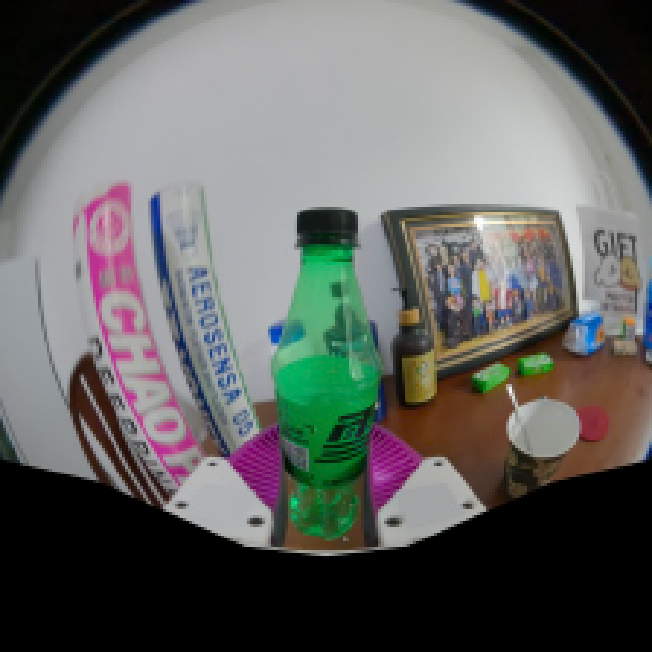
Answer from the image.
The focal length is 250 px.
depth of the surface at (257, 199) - 0.483 m
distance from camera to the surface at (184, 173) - 0.455 m
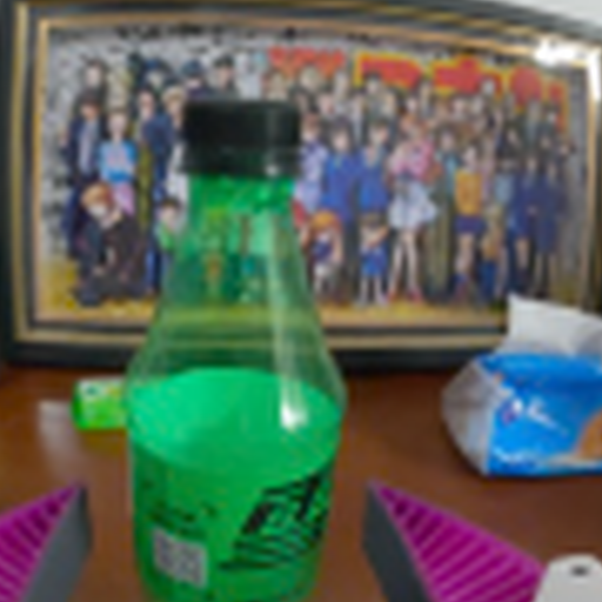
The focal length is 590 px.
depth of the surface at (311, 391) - 0.153 m
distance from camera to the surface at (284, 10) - 0.463 m
